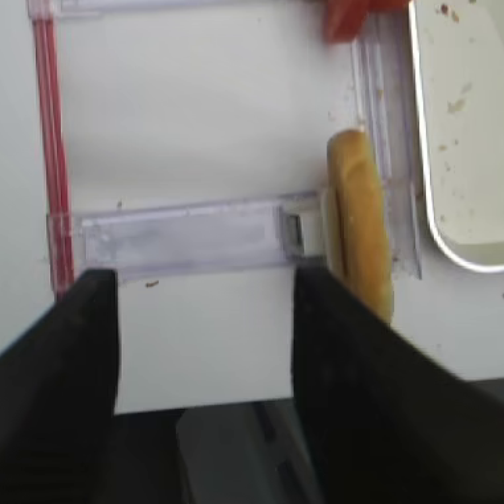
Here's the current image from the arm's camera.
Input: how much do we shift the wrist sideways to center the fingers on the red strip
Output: Left: 2.8 in
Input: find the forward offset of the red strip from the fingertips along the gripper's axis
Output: ~7.9 in
